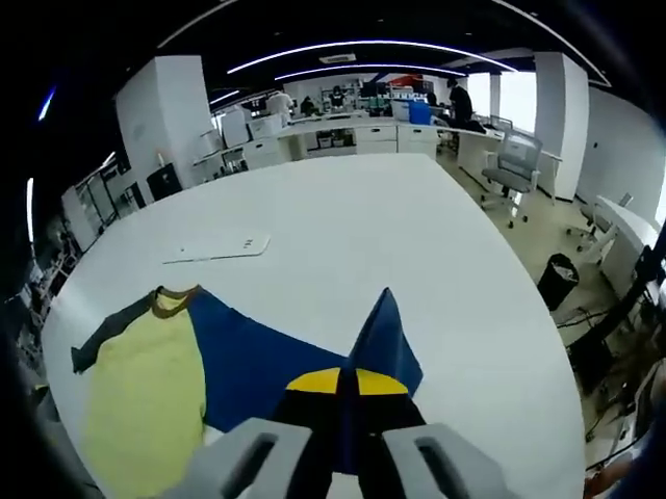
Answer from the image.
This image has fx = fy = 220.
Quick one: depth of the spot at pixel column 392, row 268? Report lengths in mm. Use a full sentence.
The estimated depth of the spot at pixel column 392, row 268 from the camera is 309 mm.
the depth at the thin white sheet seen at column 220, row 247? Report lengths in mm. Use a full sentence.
The thin white sheet seen at column 220, row 247 lies at roughly 405 mm from the camera.
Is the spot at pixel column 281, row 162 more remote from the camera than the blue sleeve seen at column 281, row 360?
Yes.
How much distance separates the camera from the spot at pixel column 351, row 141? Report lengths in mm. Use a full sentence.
As far as I can tell, the spot at pixel column 351, row 141 is 4064 mm from the camera.
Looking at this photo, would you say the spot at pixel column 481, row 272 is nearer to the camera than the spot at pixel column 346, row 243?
Yes.
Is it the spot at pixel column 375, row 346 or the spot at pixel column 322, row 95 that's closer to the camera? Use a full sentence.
Between the spot at pixel column 375, row 346 and the spot at pixel column 322, row 95, the lens is nearest to the spot at pixel column 375, row 346.
